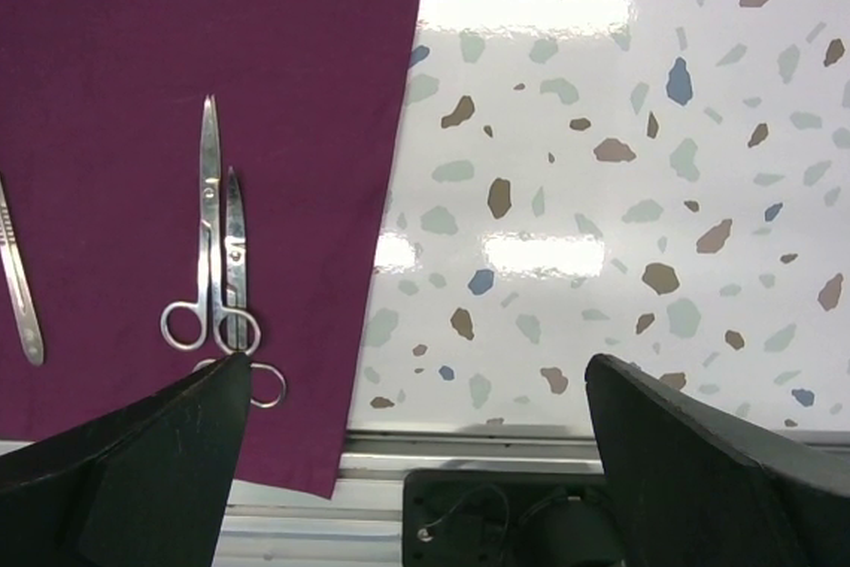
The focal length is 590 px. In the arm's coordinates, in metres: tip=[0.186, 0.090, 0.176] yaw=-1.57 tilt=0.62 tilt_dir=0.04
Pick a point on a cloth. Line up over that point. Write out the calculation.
Cloth: at (88, 42)
Spot straight below the gripper: (430, 251)
Offset right in the image: about -0.167 m
Offset up in the image: about 0.103 m
Image right, in the arm's axes = (cos(yaw), sin(yaw)) = (cos(-1.57), sin(-1.57)) = (0.001, -1.000)
Image up, in the arm's axes = (-sin(yaw), cos(yaw)) = (1.000, 0.001)
Move = offset right * image right + offset up * image up = -0.167 * (0.001, -1.000) + 0.103 * (1.000, 0.001) = (0.103, 0.167) m
New position = tip + move = (0.186, 0.090) + (0.103, 0.167) = (0.289, 0.257) m
Length of the move = sqrt(0.103^2 + 0.167^2) = 0.196 m
Lined up before moving (within 0.02 m)? 0.196 >= 0.02, so no
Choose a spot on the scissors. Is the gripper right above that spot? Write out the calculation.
Scissors: at (243, 334)
Spot straight below the gripper: (430, 251)
Offset right in the image: about -0.103 m
Offset up in the image: about -0.047 m
Image right, in the arm's axes = (cos(yaw), sin(yaw)) = (cos(-1.57), sin(-1.57)) = (0.001, -1.000)
Image up, in the arm's axes = (-sin(yaw), cos(yaw)) = (1.000, 0.001)
Move = offset right * image right + offset up * image up = -0.103 * (0.001, -1.000) + (-0.047) * (1.000, 0.001) = (-0.047, 0.103) m
New position = tip + move = (0.186, 0.090) + (-0.047, 0.103) = (0.139, 0.193) m
Length of the move = sqrt((-0.047)^2 + 0.103^2) = 0.113 m
Lined up (within 0.02 m)? 0.113 >= 0.02, so no
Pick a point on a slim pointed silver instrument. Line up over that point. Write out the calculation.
Slim pointed silver instrument: at (29, 330)
Spot straight below the gripper: (430, 251)
Offset right in the image: about -0.225 m
Offset up in the image: about -0.046 m
Image right, in the arm's axes = (cos(yaw), sin(yaw)) = (cos(-1.57), sin(-1.57)) = (0.001, -1.000)
Image up, in the arm's axes = (-sin(yaw), cos(yaw)) = (1.000, 0.001)
Move = offset right * image right + offset up * image up = -0.225 * (0.001, -1.000) + (-0.046) * (1.000, 0.001) = (-0.046, 0.225) m
New position = tip + move = (0.186, 0.090) + (-0.046, 0.225) = (0.140, 0.315) m
Length of the move = sqrt((-0.046)^2 + 0.225^2) = 0.230 m
Lined up before moving (within 0.02 m)? 0.230 >= 0.02, so no
